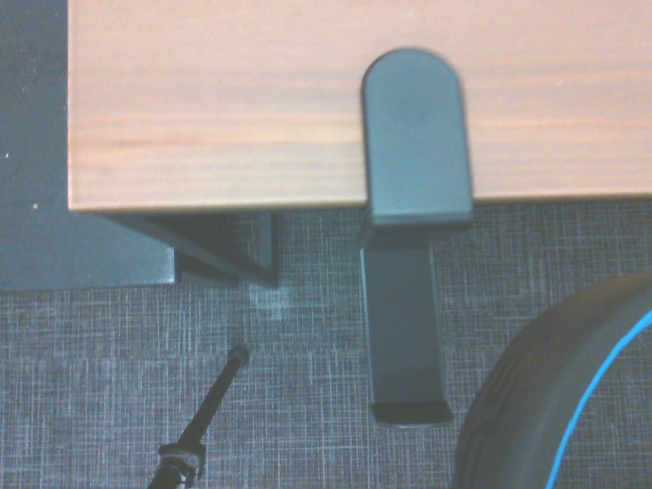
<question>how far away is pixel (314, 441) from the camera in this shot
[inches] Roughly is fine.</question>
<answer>About 37 in</answer>
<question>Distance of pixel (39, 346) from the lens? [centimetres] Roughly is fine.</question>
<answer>About 96 cm</answer>
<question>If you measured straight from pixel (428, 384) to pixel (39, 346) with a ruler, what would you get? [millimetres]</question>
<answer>About 816 mm</answer>
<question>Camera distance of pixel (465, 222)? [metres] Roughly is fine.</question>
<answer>About 0.22 m</answer>
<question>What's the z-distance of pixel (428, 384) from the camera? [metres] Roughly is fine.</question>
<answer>About 0.31 m</answer>
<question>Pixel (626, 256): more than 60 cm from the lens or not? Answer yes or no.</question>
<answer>Yes</answer>
